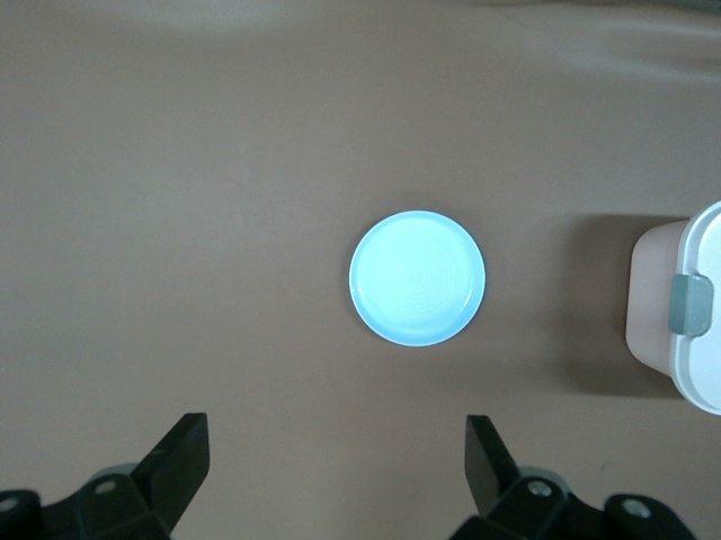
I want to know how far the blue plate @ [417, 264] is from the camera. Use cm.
61.3cm.

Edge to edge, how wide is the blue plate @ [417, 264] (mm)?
187mm.

